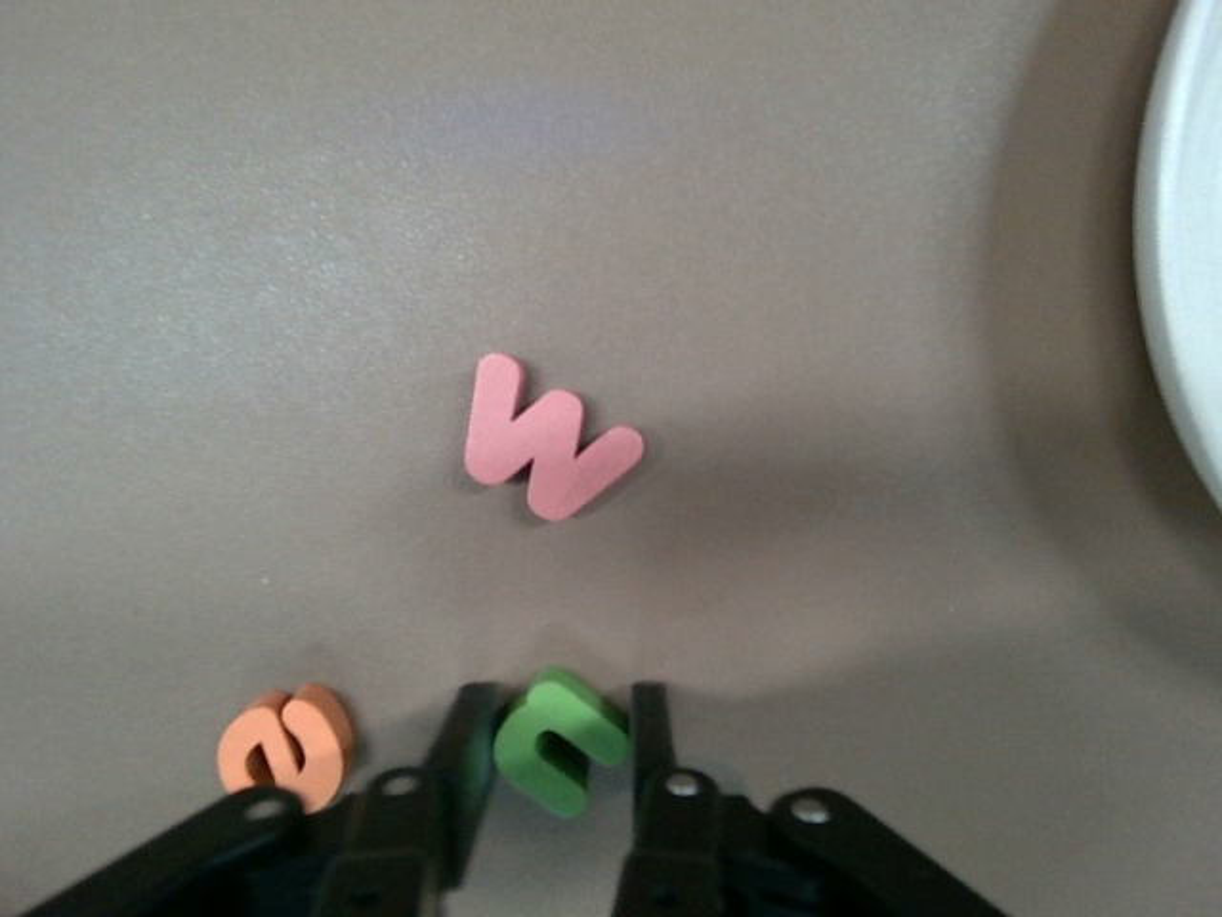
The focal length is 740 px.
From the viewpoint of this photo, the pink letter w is 14.5cm away.
